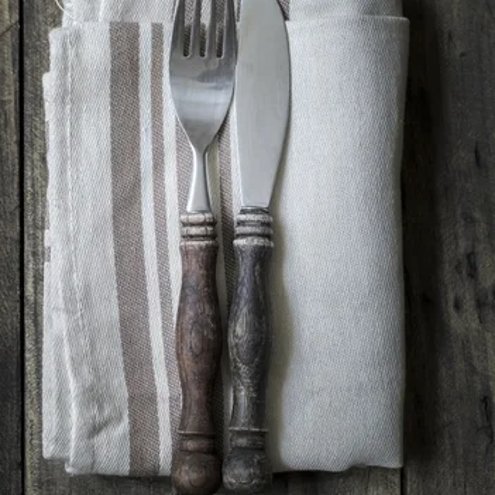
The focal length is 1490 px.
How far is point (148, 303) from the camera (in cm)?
61.0
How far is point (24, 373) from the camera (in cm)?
64.0
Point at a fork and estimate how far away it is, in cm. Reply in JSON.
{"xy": [199, 240], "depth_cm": 59.4}
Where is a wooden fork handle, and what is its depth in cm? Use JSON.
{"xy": [198, 357], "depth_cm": 59.3}
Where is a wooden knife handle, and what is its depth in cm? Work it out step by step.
Location: (248, 353)
Edges: (246, 488), (254, 209)
Span in pixels = sqrt((254 - 246)**2 + (488 - 209)**2) = 279 px
Physical span ~ 11.0 cm
Depth = focal length * physical span / span in pixels = 1490 * 11.0 / 279 = 58.7 cm
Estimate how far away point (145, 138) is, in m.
0.61
